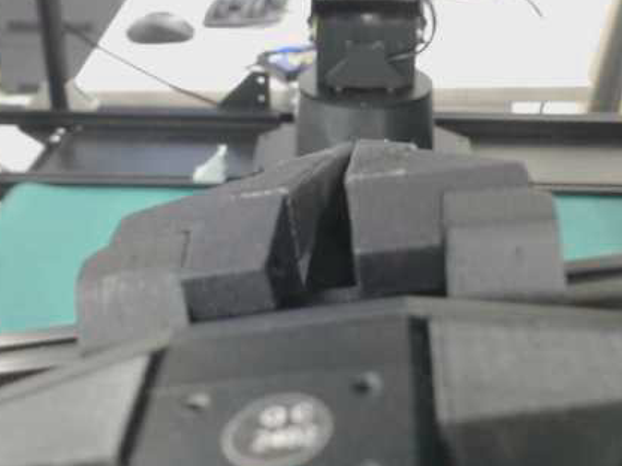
the point at x=477, y=93 depth from viewpoint - 1055 mm
the point at x=494, y=66 distance from lens - 1108 mm
the point at x=579, y=153 or the point at x=75, y=203 nearer camera - the point at x=75, y=203
depth reading for the point at x=247, y=5 - 1206 mm
lens-to-point at x=45, y=286 distance - 655 mm
the point at x=530, y=93 range from camera - 1063 mm
direct distance the point at x=75, y=203–the point at x=530, y=93 - 542 mm
